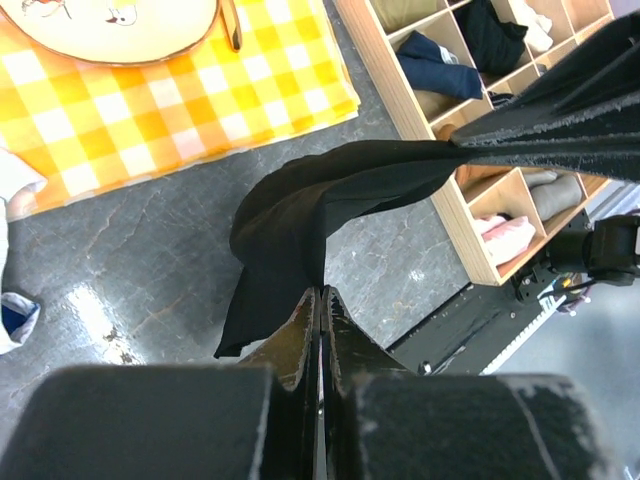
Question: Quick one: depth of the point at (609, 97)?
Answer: 5.3 in

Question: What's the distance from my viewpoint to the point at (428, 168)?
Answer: 6.4 in

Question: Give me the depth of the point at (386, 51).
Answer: 17.2 in

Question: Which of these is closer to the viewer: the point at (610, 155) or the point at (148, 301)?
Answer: the point at (610, 155)

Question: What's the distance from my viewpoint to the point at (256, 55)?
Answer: 16.3 in

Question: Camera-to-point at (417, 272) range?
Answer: 19.9 in

